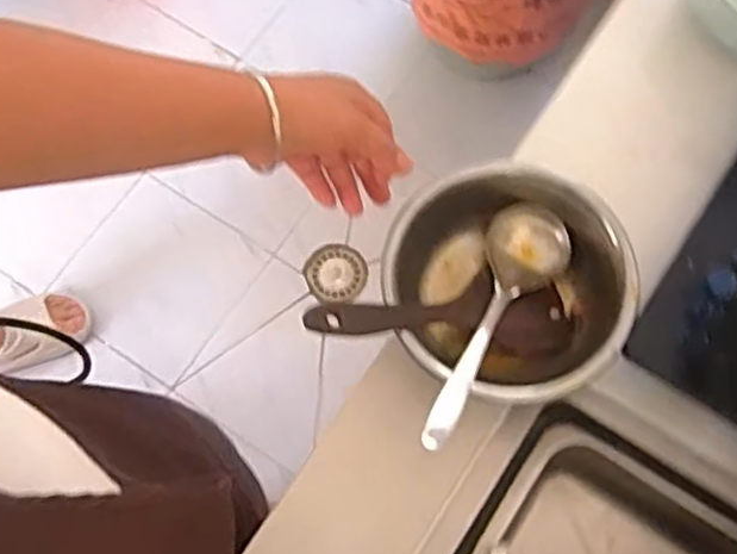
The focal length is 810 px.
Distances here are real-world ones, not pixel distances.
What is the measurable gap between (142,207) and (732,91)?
108.6 centimetres

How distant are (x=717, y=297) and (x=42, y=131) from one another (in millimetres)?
433

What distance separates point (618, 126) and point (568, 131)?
1.59 inches

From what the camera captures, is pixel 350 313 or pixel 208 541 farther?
pixel 350 313

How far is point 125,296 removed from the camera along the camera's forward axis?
58.37 inches

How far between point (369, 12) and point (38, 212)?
0.827m

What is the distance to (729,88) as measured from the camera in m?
0.637

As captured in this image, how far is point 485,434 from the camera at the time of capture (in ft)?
1.840

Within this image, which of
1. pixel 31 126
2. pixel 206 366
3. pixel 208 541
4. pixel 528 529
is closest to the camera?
pixel 208 541

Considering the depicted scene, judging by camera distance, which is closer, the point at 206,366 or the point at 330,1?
the point at 206,366

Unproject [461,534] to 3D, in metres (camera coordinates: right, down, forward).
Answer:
(0.063, 0.175, 0.548)

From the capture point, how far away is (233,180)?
1459 millimetres

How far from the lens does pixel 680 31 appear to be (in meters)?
0.656

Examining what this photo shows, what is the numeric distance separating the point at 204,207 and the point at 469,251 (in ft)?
3.089

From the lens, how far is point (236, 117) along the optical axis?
48.8 centimetres

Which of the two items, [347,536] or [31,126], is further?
[347,536]

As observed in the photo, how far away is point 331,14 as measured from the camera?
1799 millimetres

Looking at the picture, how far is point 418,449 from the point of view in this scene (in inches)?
22.08

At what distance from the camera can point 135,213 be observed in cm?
146.9

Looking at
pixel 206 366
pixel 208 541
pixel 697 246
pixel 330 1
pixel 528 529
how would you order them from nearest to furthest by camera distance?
1. pixel 208 541
2. pixel 697 246
3. pixel 528 529
4. pixel 206 366
5. pixel 330 1

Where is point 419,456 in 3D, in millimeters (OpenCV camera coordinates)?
(35, 125, 559)

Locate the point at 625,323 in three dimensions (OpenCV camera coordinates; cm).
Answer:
(16.6, 3.0, 52.0)

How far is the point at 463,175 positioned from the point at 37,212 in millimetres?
1106
